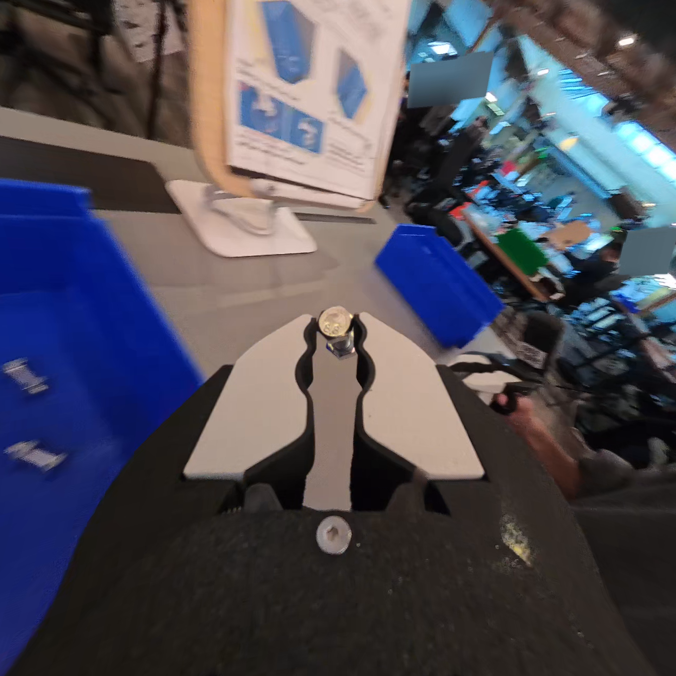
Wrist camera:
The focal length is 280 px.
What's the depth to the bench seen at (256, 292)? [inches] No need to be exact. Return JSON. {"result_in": 16}
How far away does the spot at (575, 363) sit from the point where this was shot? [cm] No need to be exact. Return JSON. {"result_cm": 389}
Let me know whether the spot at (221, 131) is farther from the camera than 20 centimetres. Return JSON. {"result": true}
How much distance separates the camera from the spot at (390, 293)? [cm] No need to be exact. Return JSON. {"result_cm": 64}
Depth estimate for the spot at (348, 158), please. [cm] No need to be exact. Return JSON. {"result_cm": 43}
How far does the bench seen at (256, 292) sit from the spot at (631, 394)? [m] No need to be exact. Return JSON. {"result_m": 4.19}
